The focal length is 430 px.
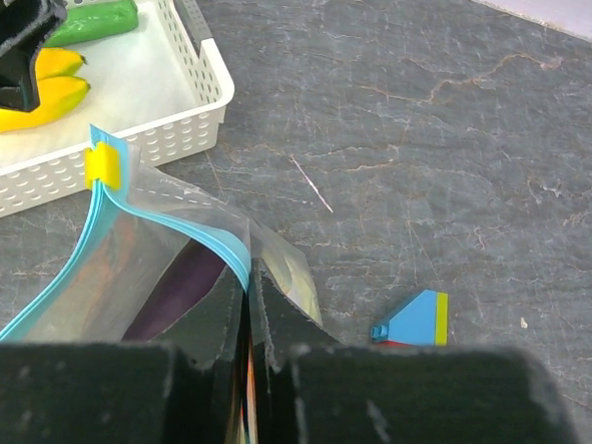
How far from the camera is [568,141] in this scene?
500 millimetres

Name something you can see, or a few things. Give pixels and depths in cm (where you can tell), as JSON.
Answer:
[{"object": "blue block", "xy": [413, 321], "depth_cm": 35.9}, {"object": "zip-top bag", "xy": [129, 276]}, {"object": "purple eggplant", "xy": [179, 286]}]

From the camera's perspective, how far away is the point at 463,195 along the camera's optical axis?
44.8 centimetres

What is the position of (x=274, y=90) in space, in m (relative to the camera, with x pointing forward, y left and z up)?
(0.444, 0.023, 0.135)

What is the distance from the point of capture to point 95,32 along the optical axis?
15.95 inches

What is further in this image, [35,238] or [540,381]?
[35,238]

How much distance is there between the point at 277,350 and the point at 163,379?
0.145ft

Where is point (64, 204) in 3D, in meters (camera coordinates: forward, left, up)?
(0.360, 0.203, 0.015)

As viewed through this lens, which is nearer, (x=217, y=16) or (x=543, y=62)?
(x=217, y=16)

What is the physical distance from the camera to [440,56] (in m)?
0.505

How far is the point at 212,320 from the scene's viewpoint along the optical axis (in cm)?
8.9

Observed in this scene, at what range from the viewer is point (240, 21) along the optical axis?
466 millimetres

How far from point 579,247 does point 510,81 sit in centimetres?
19.6

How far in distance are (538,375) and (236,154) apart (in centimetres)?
39.1

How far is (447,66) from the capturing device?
50.2 cm

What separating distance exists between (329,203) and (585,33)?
1.404 feet

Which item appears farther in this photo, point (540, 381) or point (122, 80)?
point (122, 80)

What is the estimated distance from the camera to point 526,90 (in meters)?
0.514
